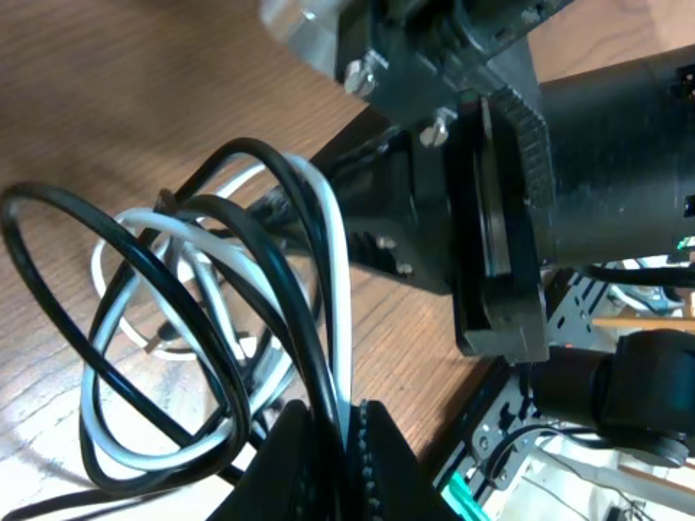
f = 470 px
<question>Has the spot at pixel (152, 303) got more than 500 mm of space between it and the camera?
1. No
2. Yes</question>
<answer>1.</answer>
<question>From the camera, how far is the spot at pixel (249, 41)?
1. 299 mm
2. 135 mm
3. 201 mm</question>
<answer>1.</answer>
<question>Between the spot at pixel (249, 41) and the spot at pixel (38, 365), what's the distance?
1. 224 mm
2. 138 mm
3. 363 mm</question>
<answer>1.</answer>
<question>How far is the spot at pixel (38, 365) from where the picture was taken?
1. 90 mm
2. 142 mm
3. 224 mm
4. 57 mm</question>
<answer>3.</answer>
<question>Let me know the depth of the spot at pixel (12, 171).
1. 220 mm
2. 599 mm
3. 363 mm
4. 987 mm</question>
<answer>1.</answer>
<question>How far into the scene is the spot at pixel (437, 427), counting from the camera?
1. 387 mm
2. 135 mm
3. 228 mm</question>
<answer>1.</answer>
